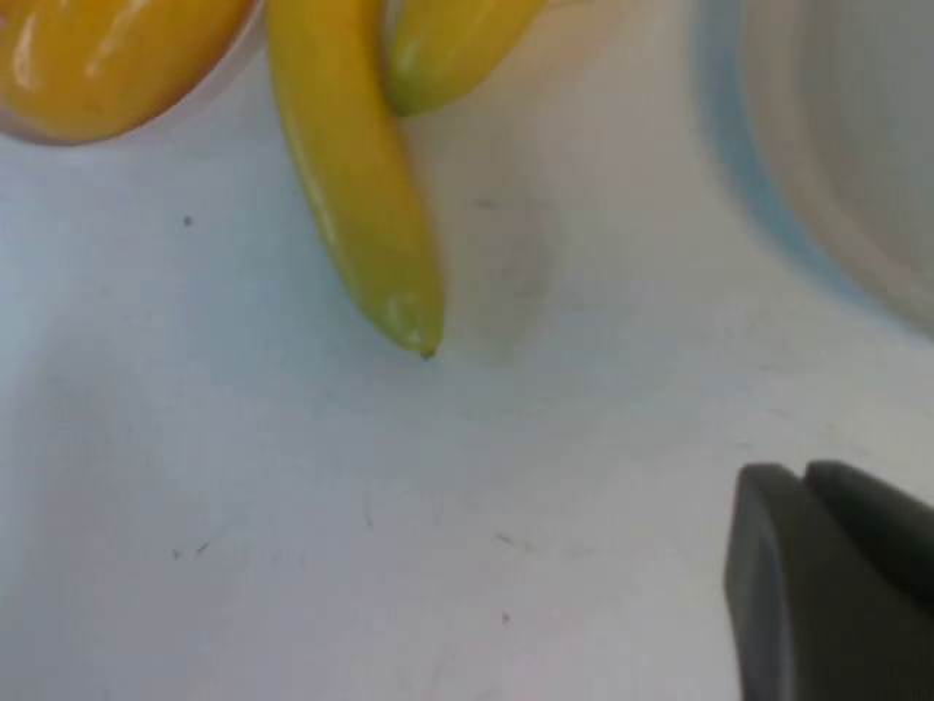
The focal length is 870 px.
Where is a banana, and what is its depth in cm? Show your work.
Pixel: (339, 127)
Edges: (304, 188), (405, 166)
Apparent span = √((405 - 304)² + (188 - 166)²) = 103 px
Actual span ≈ 3.2 cm
Depth = focal length · actual span / apparent span = 870 · 3.2 / 103 = 27.0 cm
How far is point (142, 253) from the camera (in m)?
0.335
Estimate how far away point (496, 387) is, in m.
0.287
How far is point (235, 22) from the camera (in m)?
0.309
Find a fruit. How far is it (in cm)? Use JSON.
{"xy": [92, 69], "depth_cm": 30.2}
